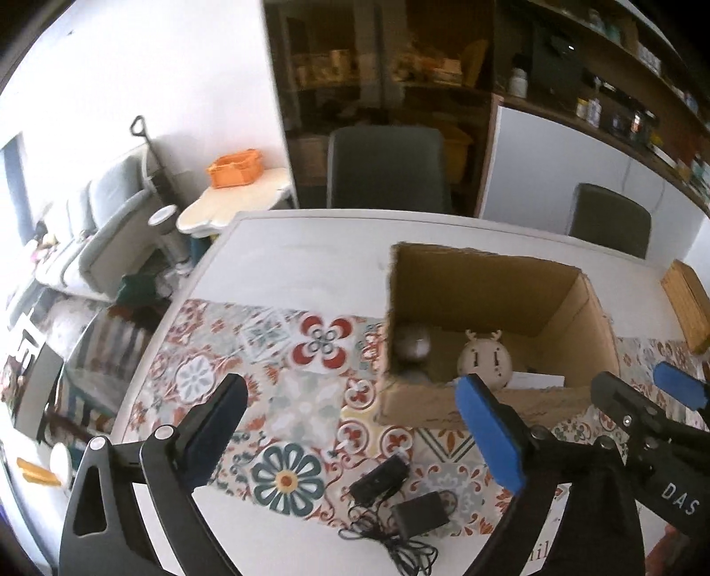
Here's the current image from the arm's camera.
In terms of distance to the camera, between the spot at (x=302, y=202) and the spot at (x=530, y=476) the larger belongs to the spot at (x=302, y=202).
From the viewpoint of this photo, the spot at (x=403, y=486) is 25.2 cm away.
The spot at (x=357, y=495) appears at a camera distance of 21.2 cm.
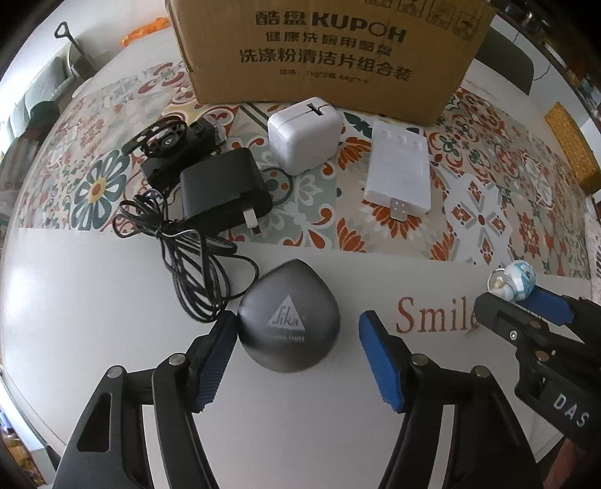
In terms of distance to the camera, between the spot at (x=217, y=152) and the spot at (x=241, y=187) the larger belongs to the spot at (x=217, y=152).
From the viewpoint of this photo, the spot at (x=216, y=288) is 13.1 cm away.
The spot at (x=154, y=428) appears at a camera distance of 11.0 cm.
